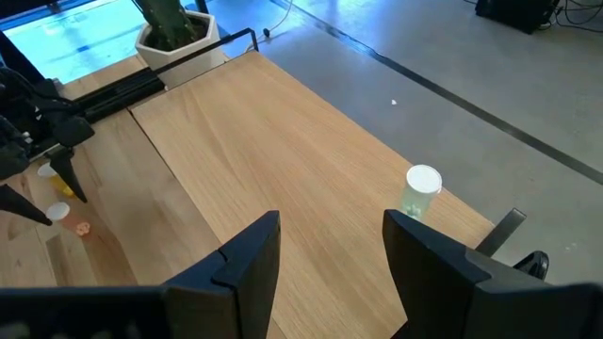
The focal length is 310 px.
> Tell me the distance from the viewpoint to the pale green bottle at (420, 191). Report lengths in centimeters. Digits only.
22.7
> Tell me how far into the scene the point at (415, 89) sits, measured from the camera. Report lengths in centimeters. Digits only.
191.7
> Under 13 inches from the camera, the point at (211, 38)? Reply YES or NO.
NO
